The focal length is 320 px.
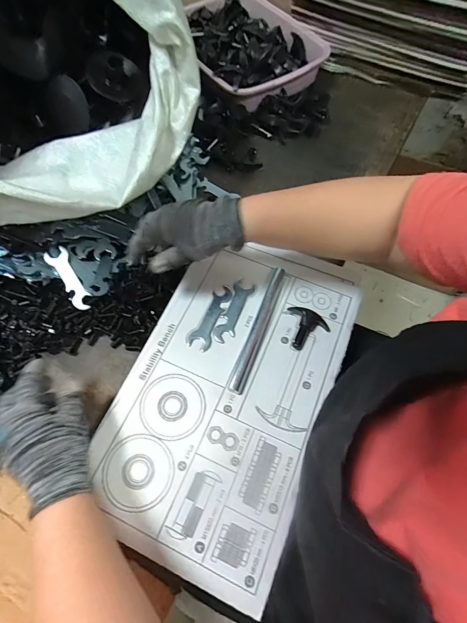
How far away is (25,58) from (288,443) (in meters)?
0.588

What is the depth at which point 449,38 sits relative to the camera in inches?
21.57

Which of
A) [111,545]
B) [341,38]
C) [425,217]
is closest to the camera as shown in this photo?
[111,545]

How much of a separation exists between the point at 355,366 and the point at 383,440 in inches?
3.96

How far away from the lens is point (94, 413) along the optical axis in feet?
1.274

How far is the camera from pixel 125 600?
0.231 metres

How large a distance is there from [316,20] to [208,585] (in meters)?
0.961

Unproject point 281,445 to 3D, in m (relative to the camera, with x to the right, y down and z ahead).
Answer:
(0.053, 0.147, 0.351)

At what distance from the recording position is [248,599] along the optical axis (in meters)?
0.293

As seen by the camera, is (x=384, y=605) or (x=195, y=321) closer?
(x=384, y=605)

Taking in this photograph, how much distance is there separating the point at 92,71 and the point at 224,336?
0.388 m

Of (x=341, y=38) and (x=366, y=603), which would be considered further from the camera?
(x=341, y=38)

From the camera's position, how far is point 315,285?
1.429 ft

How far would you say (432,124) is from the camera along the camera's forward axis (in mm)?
1105

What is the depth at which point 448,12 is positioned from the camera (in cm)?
52.2

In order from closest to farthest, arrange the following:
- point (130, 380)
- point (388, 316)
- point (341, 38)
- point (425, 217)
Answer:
1. point (425, 217)
2. point (130, 380)
3. point (341, 38)
4. point (388, 316)

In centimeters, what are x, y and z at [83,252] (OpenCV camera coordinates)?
(-21.3, -8.4, 45.3)

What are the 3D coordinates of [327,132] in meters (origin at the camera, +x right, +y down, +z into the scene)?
(0.180, -0.343, 0.611)

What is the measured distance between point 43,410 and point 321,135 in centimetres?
63.1

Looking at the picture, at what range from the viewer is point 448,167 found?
1236mm

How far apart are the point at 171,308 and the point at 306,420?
8.49 inches

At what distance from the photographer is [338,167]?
599 millimetres

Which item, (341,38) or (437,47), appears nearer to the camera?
(437,47)
